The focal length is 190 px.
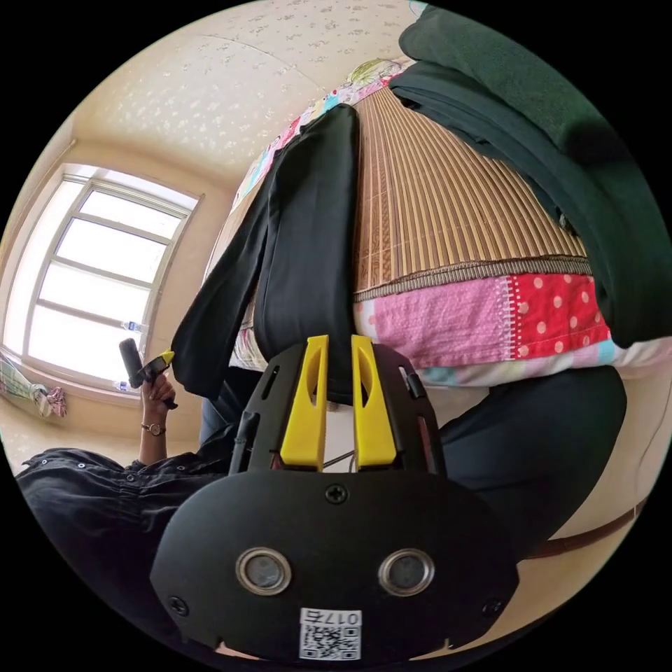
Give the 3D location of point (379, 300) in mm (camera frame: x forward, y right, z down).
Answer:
(170, 39, -37)

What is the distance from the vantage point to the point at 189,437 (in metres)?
1.239

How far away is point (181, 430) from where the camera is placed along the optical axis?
120.1 cm

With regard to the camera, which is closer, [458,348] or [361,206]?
[458,348]

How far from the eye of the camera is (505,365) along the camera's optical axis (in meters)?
0.117

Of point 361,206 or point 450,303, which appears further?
point 361,206

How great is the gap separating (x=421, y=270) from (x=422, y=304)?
29 millimetres

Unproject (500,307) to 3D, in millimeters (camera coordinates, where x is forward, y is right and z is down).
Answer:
(109, 117, -25)

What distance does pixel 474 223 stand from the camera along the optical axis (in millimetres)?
121

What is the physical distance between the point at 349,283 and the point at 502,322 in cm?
14.2

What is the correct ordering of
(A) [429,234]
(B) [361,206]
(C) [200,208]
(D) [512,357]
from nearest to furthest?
(D) [512,357]
(A) [429,234]
(B) [361,206]
(C) [200,208]

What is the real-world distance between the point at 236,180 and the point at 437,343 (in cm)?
218.9

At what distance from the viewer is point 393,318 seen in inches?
6.42

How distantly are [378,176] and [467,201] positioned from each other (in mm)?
147

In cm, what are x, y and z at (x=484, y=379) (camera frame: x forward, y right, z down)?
(13.7, 12.7, 3.2)

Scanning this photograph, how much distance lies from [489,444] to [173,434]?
188.9cm

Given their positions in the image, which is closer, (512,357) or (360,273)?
(512,357)

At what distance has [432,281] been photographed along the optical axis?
13.9 centimetres

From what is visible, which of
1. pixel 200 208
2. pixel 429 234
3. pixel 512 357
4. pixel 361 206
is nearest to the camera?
pixel 512 357

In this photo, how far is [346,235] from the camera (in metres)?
0.204

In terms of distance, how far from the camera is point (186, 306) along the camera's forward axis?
4.222ft

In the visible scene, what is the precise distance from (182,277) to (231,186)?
1.035 meters

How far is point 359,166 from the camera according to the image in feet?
0.812
